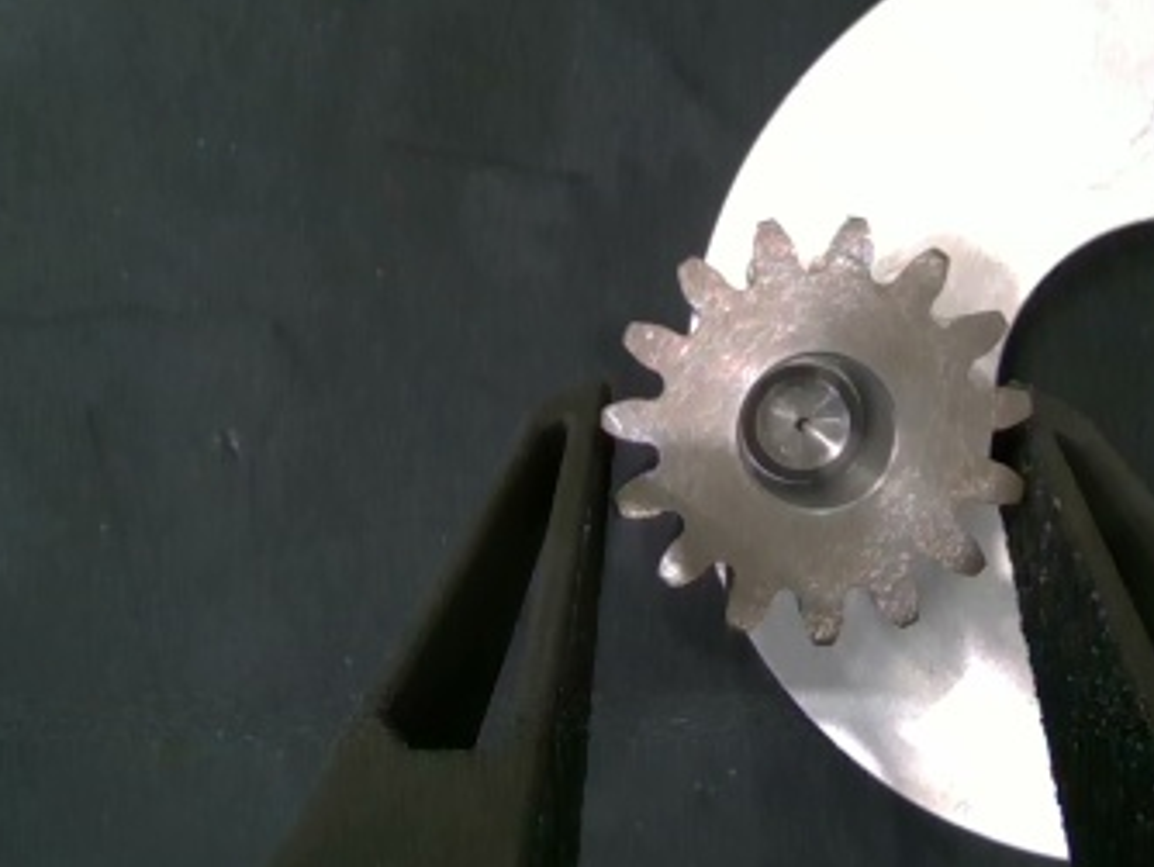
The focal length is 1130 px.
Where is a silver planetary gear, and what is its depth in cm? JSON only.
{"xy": [827, 412], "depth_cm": 11.8}
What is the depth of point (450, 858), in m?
0.070
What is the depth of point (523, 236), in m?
0.162
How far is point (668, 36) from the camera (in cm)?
16.0
